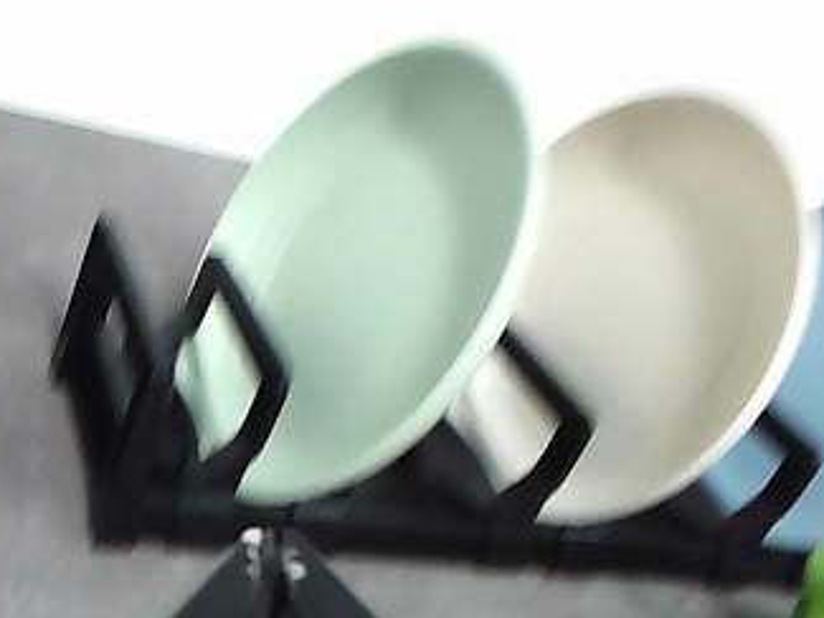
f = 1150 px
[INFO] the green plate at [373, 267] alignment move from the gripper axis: 1.7 in to the right / 2.8 in down
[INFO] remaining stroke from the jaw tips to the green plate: 13.9 in
